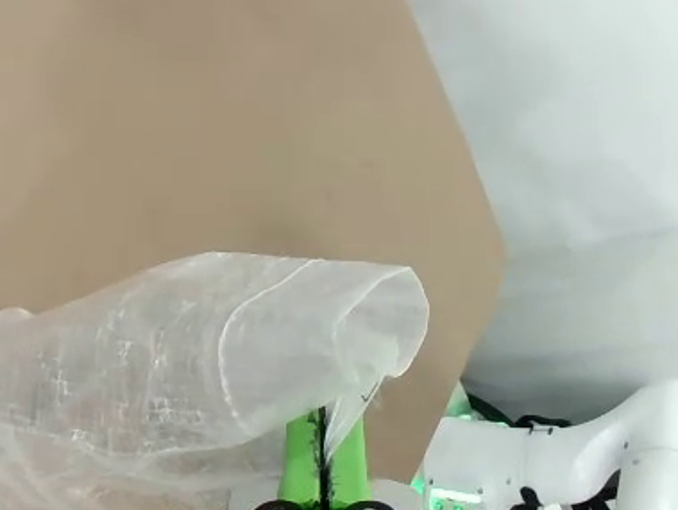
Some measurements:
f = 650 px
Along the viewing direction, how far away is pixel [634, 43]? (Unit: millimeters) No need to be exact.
1072 mm
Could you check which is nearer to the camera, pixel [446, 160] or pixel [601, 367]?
pixel [446, 160]
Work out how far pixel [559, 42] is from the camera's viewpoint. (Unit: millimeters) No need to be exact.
1136 mm
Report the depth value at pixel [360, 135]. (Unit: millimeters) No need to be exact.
595 mm
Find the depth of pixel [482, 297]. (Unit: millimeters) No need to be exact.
802 mm
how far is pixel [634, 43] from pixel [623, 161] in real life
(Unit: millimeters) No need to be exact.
243 mm
